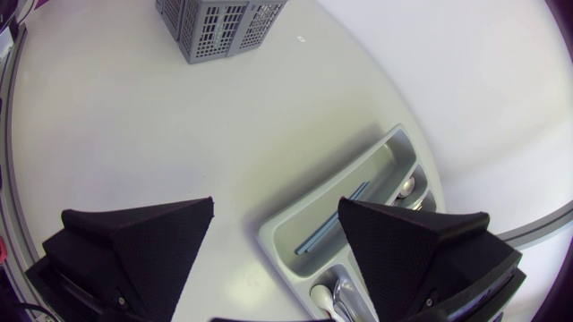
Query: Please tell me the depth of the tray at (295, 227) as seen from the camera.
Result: Roughly 9.8 in.
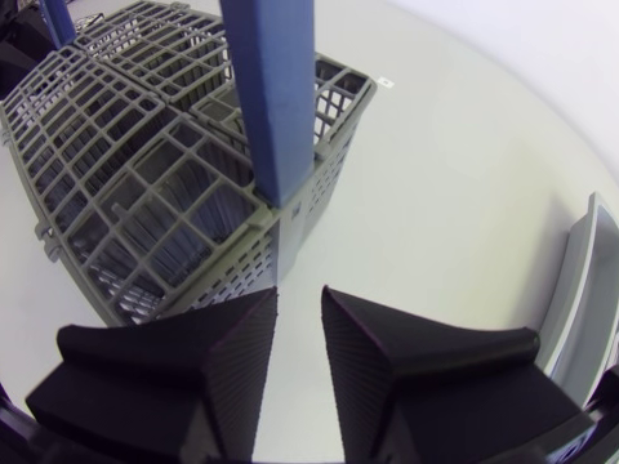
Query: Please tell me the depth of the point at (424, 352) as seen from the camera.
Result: Roughly 1.8 in.
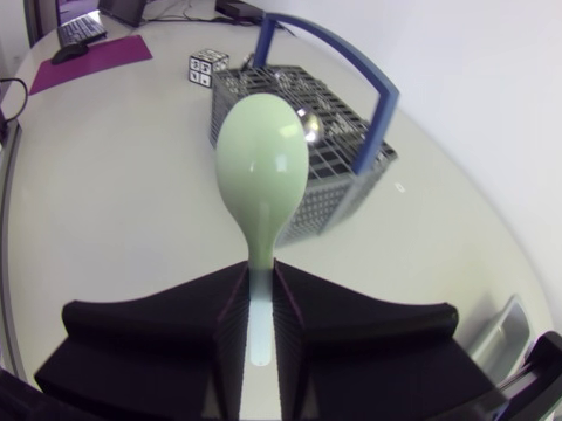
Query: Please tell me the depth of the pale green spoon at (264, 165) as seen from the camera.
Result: Roughly 3.9 in.
